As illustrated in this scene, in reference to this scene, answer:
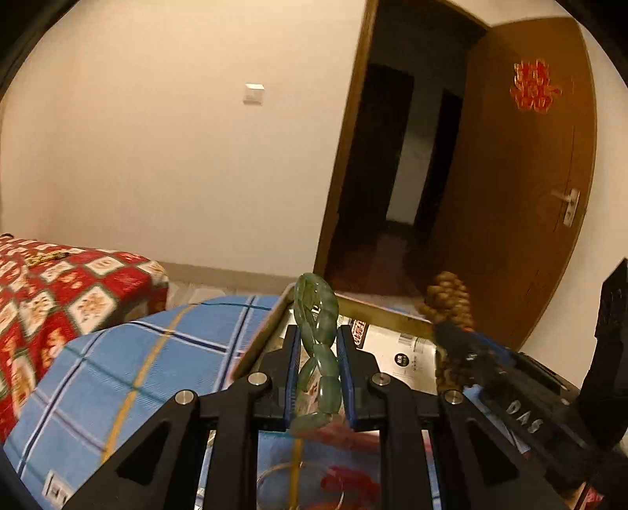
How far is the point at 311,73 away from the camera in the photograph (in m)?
0.841

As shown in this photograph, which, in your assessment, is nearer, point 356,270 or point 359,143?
point 356,270

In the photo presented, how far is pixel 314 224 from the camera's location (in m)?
1.236

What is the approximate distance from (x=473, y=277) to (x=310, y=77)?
1.285 m

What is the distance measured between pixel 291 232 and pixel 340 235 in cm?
123.6

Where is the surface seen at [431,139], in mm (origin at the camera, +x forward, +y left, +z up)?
(2430, -1421, 1615)

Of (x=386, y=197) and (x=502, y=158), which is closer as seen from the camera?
(x=502, y=158)

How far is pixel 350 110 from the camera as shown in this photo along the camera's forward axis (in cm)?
94.5

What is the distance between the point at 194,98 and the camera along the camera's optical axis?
82.4 centimetres

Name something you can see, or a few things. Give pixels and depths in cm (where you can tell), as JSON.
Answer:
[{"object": "thin ring", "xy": [274, 469]}, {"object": "switch", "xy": [253, 93], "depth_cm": 86.6}, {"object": "open brown door", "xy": [522, 188]}, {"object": "green bracelet", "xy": [317, 345]}, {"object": "blue checked cloth", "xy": [149, 353], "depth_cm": 19.5}]

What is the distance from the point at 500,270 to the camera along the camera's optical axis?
905 millimetres

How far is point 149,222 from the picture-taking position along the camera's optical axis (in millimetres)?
1093

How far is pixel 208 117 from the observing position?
888mm

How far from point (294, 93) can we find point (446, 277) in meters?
1.103

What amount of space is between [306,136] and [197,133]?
0.531m

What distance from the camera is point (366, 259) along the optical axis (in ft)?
6.739

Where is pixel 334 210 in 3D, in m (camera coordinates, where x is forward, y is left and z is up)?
(1.208, -0.092, 0.304)

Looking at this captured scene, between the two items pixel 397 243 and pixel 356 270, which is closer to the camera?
pixel 356 270
